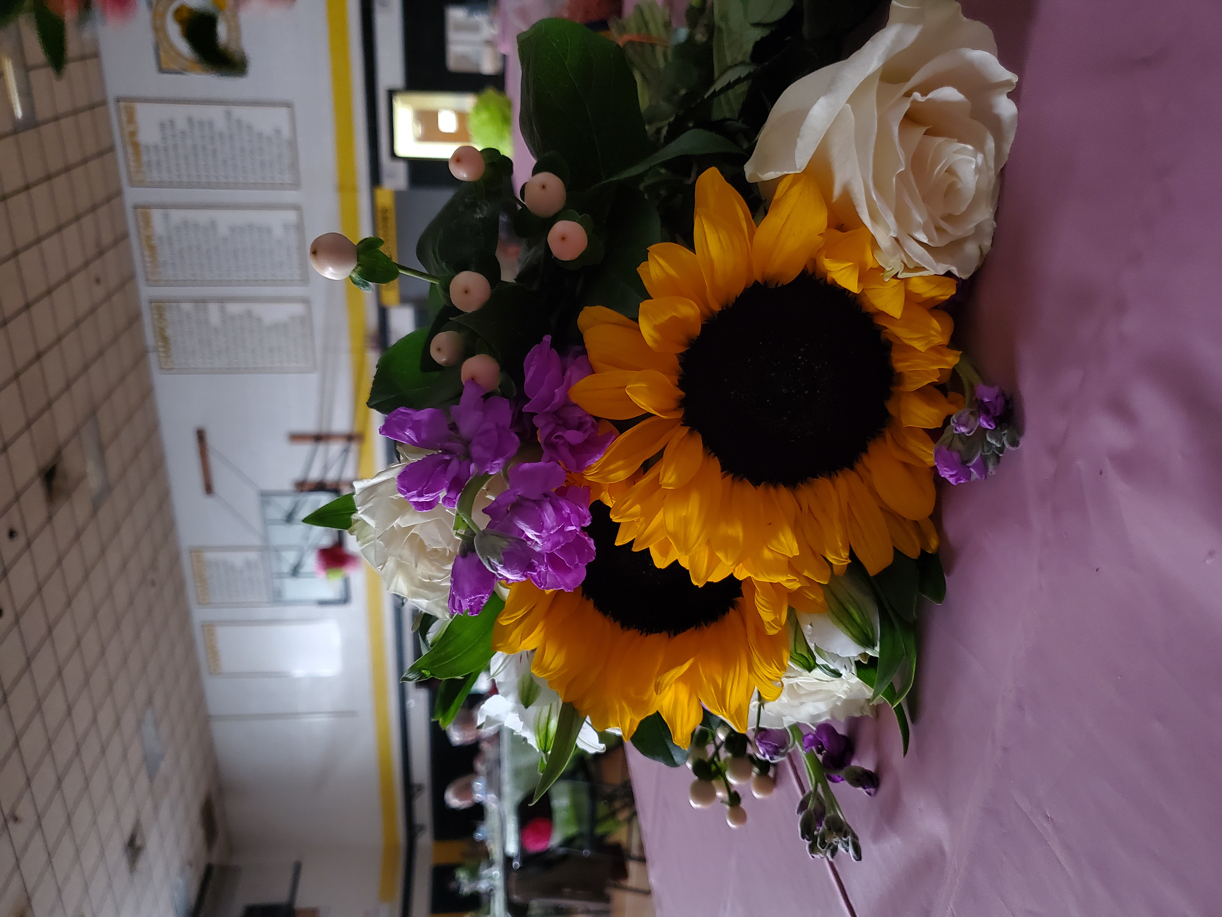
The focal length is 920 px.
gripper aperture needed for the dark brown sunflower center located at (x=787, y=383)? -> 6.1 cm
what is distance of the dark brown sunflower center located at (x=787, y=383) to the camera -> 27.8 cm
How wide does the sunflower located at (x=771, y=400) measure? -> 13.3 cm
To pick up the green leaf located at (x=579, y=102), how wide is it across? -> 4.0 cm
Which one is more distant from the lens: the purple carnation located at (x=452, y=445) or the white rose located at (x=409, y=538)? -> the white rose
